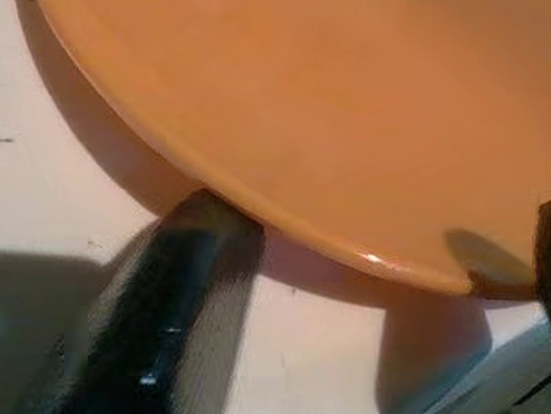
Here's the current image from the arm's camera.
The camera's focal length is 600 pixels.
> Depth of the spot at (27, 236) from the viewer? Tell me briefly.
Roughly 10.5cm from the viewpoint.
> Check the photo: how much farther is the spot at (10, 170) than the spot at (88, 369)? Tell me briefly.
My estimate is 4.9cm.
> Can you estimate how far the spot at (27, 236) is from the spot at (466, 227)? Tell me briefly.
I'd say 8.5cm.
